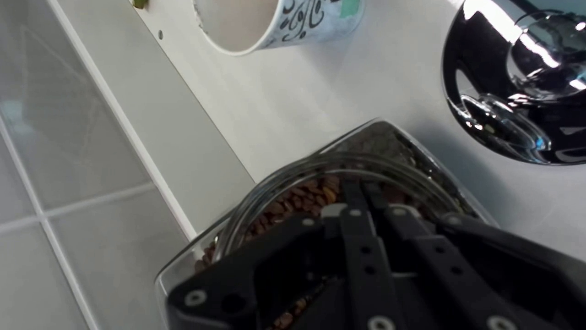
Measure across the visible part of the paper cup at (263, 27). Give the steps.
Physical span ≈ 12.5 cm
Edges: (200, 27), (355, 27)
Span in the image = 355 - 200 = 155 px
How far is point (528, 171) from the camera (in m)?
0.230
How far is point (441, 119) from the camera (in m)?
0.260
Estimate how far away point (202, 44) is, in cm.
42.9
